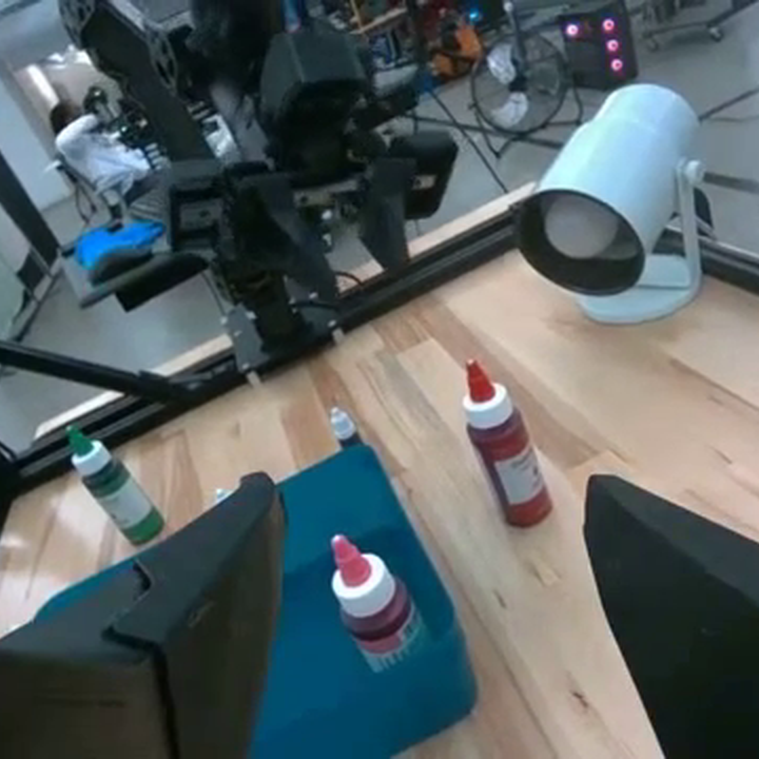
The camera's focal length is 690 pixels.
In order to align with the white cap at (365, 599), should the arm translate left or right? left
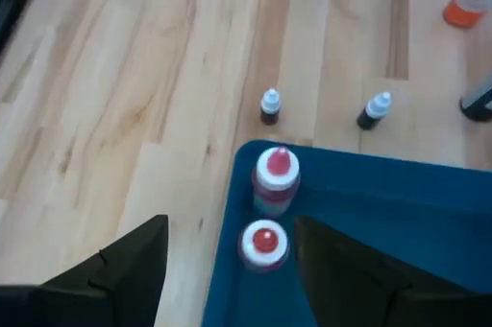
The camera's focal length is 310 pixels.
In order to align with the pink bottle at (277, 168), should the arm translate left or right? right
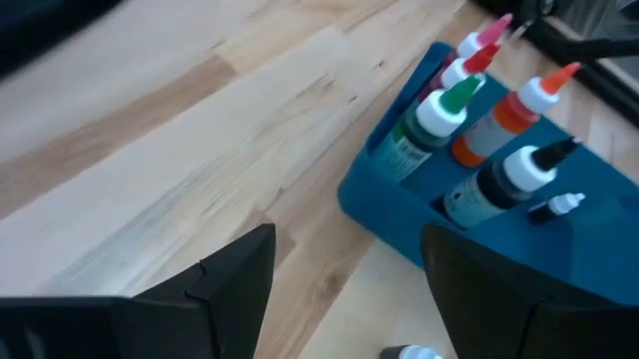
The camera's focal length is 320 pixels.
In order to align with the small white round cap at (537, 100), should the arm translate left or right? right
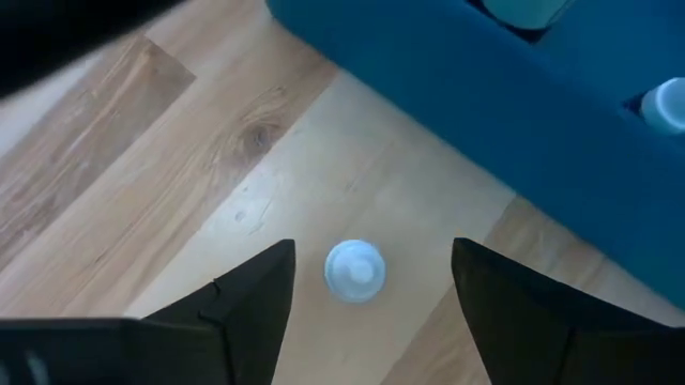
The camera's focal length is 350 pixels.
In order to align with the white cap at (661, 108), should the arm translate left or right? right
